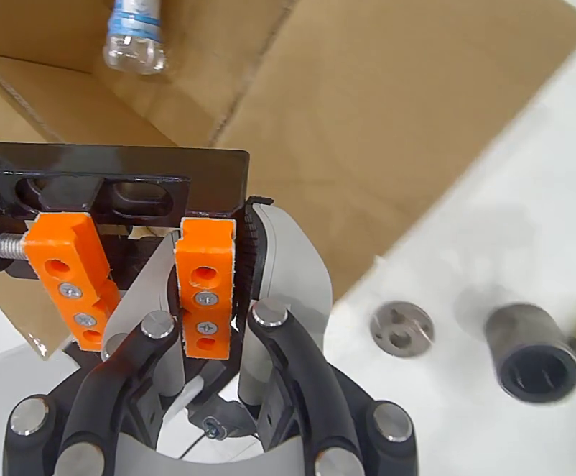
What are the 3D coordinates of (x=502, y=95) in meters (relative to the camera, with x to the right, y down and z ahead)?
(0.098, -0.064, 0.174)

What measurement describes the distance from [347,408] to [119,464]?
0.140ft

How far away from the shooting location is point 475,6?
16.2 cm

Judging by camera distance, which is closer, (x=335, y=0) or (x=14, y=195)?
(x=14, y=195)

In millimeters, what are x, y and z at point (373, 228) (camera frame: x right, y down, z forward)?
(47, -2, 212)

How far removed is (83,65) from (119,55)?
0.11 meters

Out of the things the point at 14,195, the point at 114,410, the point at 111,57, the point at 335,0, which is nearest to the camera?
the point at 114,410

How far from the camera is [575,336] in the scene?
318mm

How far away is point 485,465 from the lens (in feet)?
1.21

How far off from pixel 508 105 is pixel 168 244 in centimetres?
16.8

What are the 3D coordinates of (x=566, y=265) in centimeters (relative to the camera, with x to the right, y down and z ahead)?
(21.3, 2.3, 30.9)

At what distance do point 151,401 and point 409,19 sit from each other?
7.46 inches

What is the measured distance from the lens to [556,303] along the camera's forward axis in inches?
12.50

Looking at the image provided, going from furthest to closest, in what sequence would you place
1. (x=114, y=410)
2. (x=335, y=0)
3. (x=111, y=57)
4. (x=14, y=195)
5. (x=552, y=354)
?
(x=111, y=57) > (x=552, y=354) > (x=335, y=0) > (x=14, y=195) > (x=114, y=410)

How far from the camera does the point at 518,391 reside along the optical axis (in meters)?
0.28

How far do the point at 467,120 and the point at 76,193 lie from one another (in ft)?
0.58

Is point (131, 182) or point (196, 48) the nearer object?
point (131, 182)

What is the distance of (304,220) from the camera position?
21.9 cm

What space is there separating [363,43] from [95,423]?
0.19 meters

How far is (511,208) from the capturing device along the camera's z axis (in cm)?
31.1

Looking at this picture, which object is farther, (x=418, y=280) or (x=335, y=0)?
(x=418, y=280)

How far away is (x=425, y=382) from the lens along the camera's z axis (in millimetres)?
370

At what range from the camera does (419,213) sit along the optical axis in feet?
0.67
